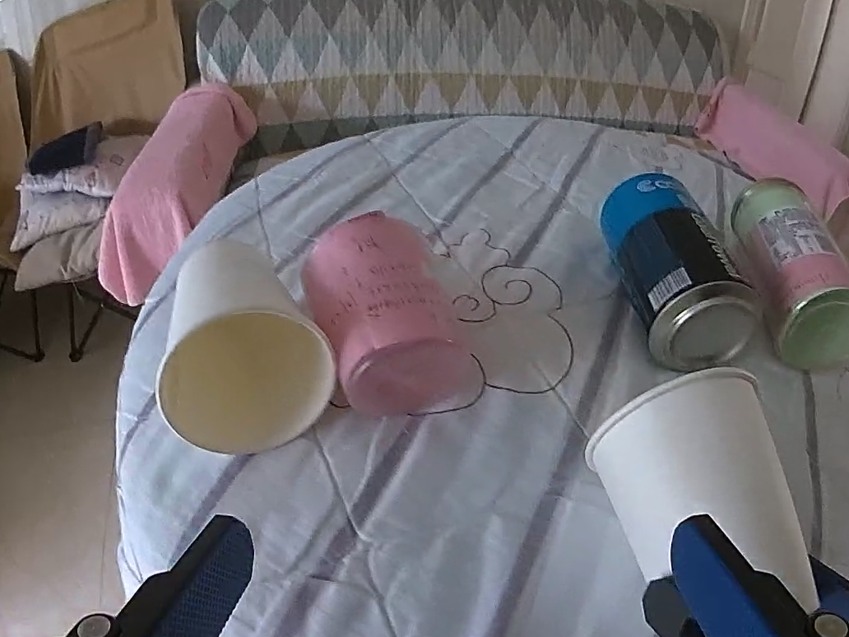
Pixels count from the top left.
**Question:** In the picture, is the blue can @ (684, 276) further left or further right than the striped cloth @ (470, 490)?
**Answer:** Right

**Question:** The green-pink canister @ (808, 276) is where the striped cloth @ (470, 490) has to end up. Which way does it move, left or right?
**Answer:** Right

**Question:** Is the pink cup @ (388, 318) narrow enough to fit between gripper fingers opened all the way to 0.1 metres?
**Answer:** Yes

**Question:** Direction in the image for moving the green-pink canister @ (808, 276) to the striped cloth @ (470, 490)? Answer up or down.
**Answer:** Down

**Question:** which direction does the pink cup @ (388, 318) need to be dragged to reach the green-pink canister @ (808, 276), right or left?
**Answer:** Right

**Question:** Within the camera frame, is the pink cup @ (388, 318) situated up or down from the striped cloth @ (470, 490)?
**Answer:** Up

